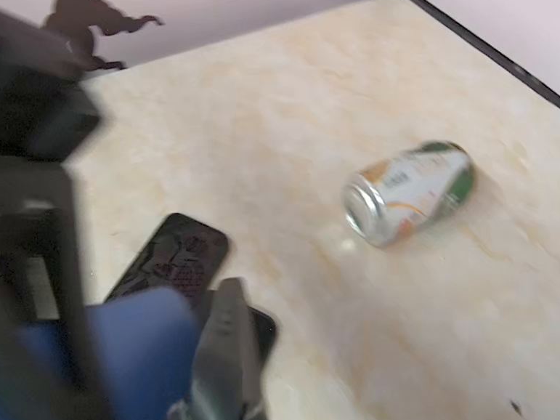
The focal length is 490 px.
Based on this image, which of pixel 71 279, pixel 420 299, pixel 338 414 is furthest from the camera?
pixel 420 299

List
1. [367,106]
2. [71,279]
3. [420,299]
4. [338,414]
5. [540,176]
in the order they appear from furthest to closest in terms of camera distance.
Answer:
[367,106]
[540,176]
[420,299]
[338,414]
[71,279]

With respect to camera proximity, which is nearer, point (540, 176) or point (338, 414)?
point (338, 414)

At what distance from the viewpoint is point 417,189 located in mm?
455

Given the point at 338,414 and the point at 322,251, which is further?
the point at 322,251

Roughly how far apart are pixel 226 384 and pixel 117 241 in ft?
1.36

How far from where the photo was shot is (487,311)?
0.46 m

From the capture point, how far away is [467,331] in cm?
44.2

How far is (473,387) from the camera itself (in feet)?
1.36

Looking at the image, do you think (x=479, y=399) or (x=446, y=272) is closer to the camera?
(x=479, y=399)

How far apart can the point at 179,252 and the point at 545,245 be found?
0.34 m

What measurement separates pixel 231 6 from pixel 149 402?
0.71 meters

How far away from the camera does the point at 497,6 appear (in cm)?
70.0

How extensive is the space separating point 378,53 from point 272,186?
0.923ft

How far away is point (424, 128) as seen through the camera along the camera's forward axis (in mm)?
596

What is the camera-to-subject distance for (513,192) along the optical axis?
54.0cm

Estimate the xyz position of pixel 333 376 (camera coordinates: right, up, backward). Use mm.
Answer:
(38, -120, -411)

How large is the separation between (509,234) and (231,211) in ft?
0.88

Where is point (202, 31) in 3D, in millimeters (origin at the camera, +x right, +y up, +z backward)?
(-127, 269, -748)

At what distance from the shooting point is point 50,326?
0.399 feet

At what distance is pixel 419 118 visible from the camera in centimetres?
60.5

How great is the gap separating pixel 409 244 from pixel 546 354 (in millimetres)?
130

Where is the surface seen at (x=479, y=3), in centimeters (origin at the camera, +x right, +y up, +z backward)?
(28.2, 28.1, -72.0)
